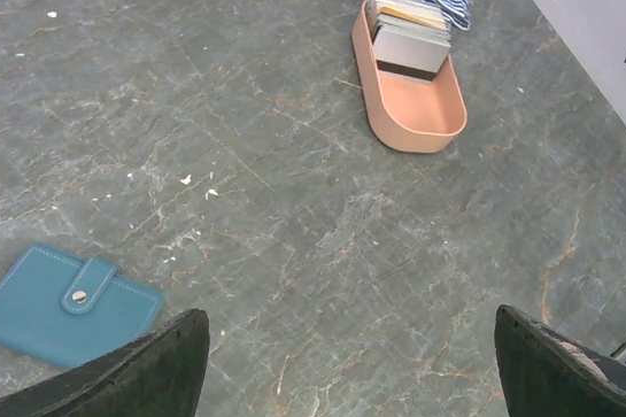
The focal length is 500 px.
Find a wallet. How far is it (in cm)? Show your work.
Pixel: (66, 310)
Endpoints: (47, 360), (87, 260)
Apparent span = sqrt((87 - 47)^2 + (360 - 260)^2) = 108 px
Physical span ≈ 7.5 cm
Depth = focal length * physical span / apparent span = 500 * 7.5 / 108 = 34.7 cm
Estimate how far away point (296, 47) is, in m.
0.54
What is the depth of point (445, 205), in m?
0.53
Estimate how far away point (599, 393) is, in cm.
8.5
